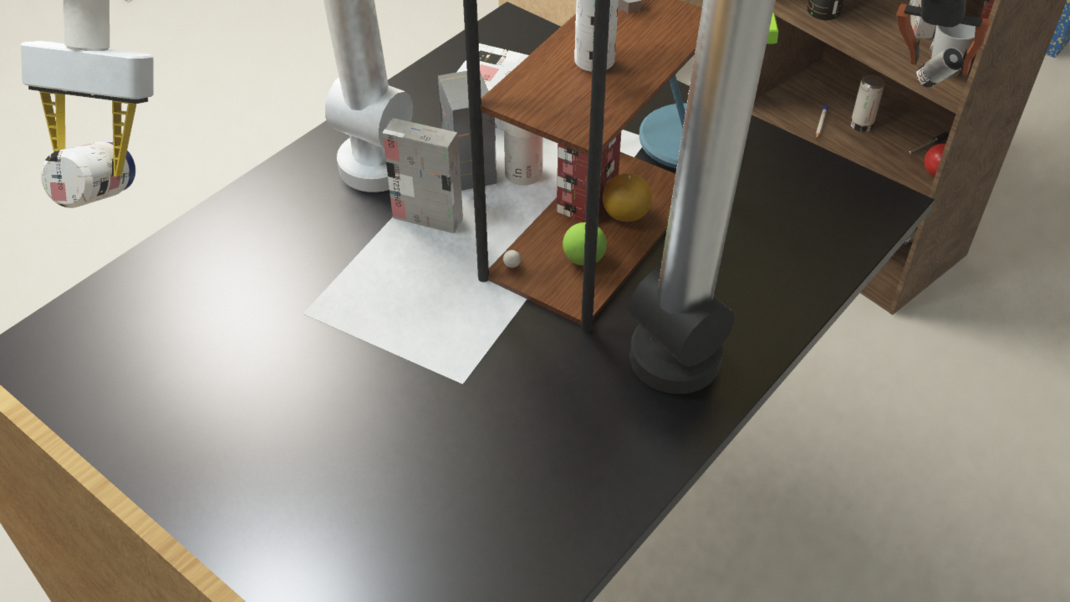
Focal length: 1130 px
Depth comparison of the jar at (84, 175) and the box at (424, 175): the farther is the box.
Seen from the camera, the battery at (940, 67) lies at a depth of 1.51 metres.
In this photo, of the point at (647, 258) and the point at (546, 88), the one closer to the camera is the point at (546, 88).
